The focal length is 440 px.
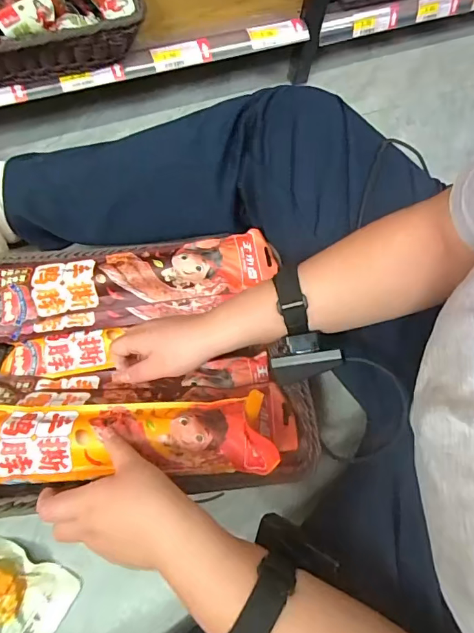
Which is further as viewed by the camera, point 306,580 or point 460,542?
point 306,580

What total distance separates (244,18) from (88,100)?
0.303 meters

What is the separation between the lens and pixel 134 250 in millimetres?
546

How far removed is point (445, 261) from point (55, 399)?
0.417 meters

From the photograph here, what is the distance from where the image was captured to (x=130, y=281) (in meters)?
0.519

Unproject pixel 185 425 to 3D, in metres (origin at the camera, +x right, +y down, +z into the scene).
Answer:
(-0.051, 0.104, 0.434)

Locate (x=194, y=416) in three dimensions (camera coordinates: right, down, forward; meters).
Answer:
(-0.043, 0.097, 0.441)

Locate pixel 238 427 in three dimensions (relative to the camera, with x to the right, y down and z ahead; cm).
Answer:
(0.1, 10.6, 43.8)

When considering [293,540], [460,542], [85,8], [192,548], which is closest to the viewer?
[460,542]

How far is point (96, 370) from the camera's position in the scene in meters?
0.527

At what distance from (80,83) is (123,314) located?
1.194ft

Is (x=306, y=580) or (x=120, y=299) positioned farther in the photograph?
(x=120, y=299)

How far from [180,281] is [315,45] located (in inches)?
20.31

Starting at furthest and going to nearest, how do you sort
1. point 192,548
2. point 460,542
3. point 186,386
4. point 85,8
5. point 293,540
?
point 85,8
point 186,386
point 293,540
point 192,548
point 460,542

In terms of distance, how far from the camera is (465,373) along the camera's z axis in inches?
10.49

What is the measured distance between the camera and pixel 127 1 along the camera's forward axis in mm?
549

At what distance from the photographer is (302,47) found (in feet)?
2.346

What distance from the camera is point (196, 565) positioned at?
0.329m

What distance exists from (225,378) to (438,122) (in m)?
0.639

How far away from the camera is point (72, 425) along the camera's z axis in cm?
42.9

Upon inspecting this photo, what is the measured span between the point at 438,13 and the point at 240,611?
3.228ft

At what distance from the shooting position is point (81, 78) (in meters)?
0.608

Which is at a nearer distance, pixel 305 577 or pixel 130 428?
pixel 305 577
